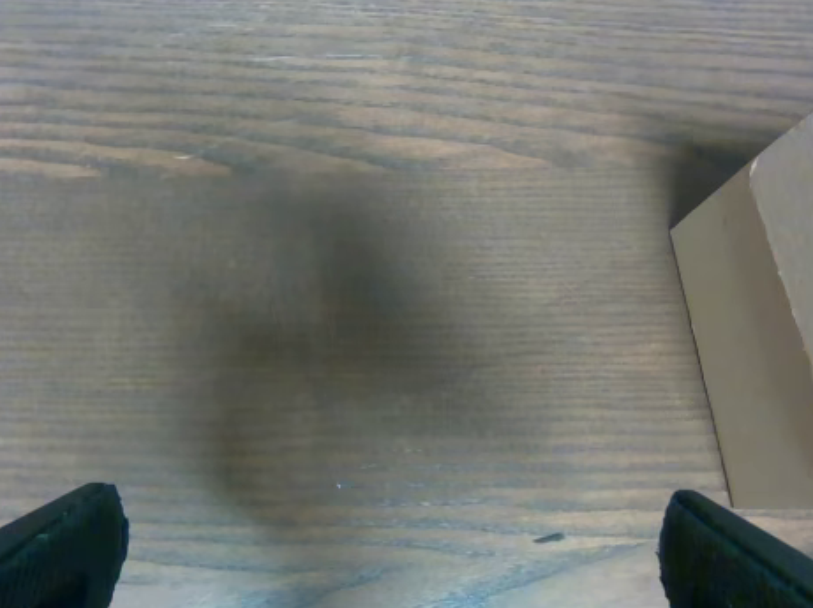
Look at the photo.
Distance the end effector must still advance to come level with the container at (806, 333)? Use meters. 0.108 m forward.
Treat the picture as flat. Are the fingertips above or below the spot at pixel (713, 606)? Above.
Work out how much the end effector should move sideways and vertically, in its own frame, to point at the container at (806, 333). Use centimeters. 14.9 cm to the right, 2.2 cm down.
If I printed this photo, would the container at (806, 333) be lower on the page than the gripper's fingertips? No.
